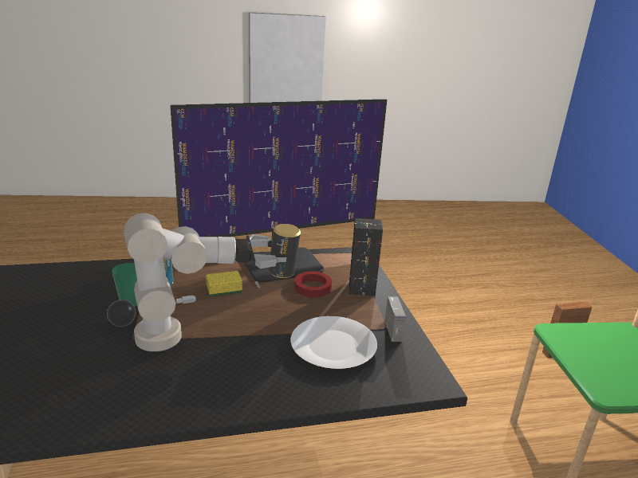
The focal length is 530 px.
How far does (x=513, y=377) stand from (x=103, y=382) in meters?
1.86

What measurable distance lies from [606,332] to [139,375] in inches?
64.12

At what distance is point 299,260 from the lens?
164.1 cm

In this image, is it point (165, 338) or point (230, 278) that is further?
point (230, 278)

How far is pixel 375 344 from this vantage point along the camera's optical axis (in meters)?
1.26

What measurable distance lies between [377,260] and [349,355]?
0.31 meters

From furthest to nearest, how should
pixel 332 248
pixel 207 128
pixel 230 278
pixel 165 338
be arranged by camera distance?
1. pixel 332 248
2. pixel 230 278
3. pixel 207 128
4. pixel 165 338

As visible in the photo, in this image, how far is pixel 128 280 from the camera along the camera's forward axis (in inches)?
52.59

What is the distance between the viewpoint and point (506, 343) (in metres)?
2.60

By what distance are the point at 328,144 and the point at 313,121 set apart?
0.08 metres

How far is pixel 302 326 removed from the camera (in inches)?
51.69

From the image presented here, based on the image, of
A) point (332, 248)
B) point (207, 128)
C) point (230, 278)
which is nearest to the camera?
point (207, 128)

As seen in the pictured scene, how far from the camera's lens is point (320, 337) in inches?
50.90

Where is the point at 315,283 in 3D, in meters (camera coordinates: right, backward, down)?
(-0.010, -1.537, 0.129)

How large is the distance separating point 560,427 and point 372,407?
1385 mm

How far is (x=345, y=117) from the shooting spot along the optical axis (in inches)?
58.76

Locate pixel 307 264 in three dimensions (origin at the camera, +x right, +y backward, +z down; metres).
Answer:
(-0.036, -1.620, 0.077)

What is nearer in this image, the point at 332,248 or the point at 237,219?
the point at 237,219

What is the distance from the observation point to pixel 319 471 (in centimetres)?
185.3

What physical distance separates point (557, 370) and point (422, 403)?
160.2cm

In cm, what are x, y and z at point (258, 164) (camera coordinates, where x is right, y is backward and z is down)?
(-16.6, -145.1, -20.6)

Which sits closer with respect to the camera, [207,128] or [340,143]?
[207,128]

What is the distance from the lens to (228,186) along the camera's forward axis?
1443 mm
